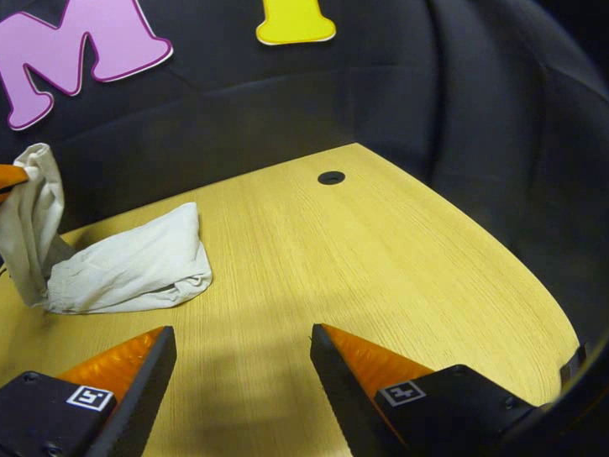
Relative to the camera, point (x=284, y=213) sits at a depth of 439 millimetres.
Along the camera's viewing axis, point (x=212, y=118) is 465 millimetres out.
Measured from the camera, point (x=388, y=305) is 275 millimetres away.
Point (x=298, y=319) is at a depth of 276 millimetres.
Comparing how far point (x=329, y=186) and point (x=340, y=228) are from the camera, the nearer is point (x=340, y=228).
From where the picture was taken, point (x=38, y=139) is about 302 millimetres away.
The distance from point (x=284, y=213) to point (x=38, y=139) is 524 millimetres.
Measured point to point, point (x=298, y=319) and point (x=340, y=228) are 169 millimetres apart.
